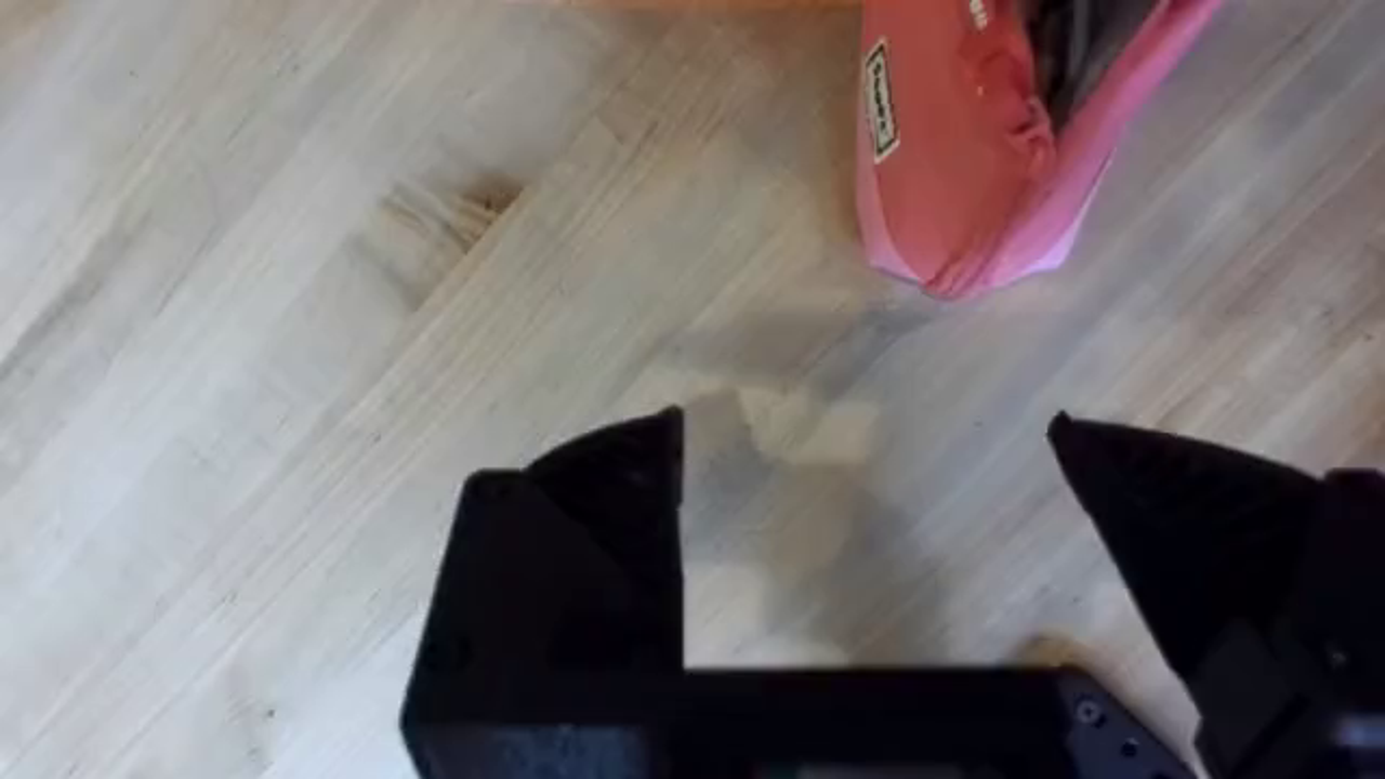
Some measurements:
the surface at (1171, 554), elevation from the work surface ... 6.9 in
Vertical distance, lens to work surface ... 12.7 in
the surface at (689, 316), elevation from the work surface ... 0.0 in
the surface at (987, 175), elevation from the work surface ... 2.9 in
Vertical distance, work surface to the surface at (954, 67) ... 3.1 in
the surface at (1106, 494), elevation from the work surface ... 6.1 in
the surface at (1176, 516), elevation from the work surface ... 6.7 in
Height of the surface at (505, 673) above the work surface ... 9.0 in
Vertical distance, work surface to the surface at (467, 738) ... 9.2 in
